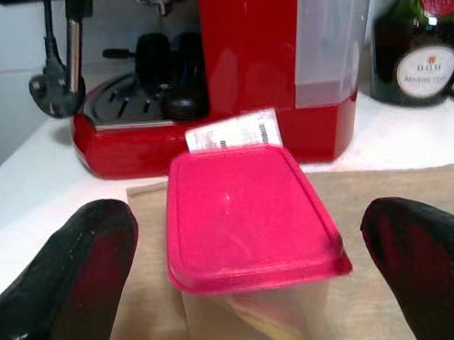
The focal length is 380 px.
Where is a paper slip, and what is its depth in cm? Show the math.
Pixel: (236, 130)
Endpoints: (185, 134), (277, 127)
Apparent size = √((277 − 185)² + (134 − 127)²) = 92 px
Actual size ≈ 7.2 cm
Distance = focal length × actual size / apparent size = 380 × 7.2 / 92 = 29.7 cm
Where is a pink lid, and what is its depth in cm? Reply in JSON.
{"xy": [249, 236], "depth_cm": 13.7}
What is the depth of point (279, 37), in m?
0.260
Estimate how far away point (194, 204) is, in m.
0.157
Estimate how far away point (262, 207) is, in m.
0.151
